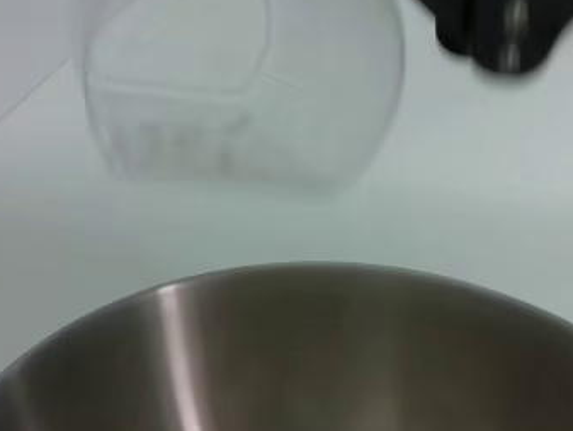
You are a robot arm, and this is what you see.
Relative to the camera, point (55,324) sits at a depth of 47.5 centimetres.
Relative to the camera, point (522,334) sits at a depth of 33.8 centimetres.
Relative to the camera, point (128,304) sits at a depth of 34.2 centimetres.
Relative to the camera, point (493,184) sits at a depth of 56.1 centimetres.
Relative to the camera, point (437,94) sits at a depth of 64.8 centimetres.
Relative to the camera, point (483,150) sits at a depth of 59.0 centimetres.
